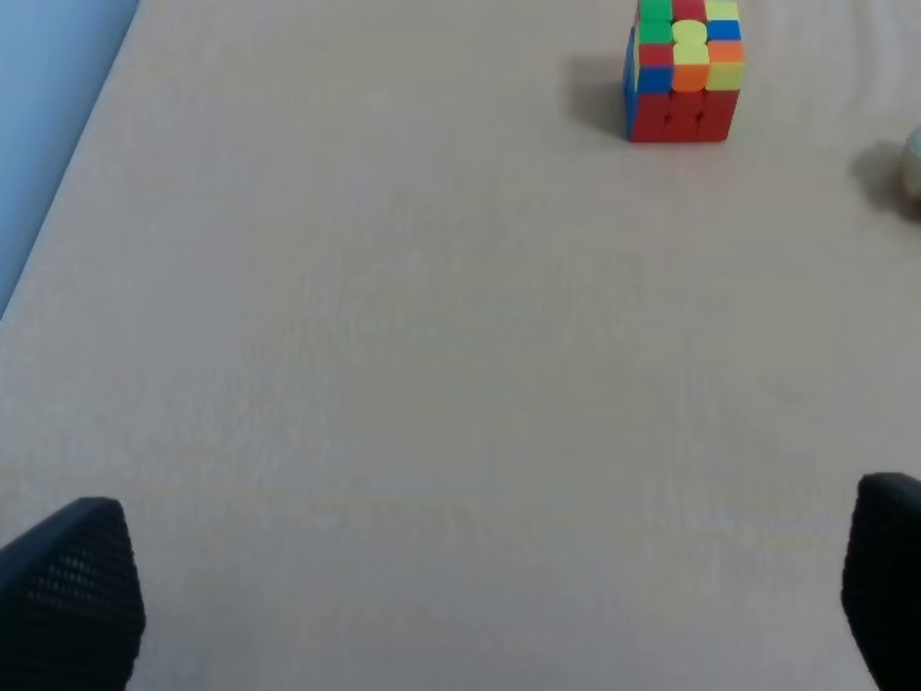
Is the separation between the cube at <684, 74> and the tool tip below 20 cm? True or false? Don't guess: give 'missing' if it isn't shown.

False

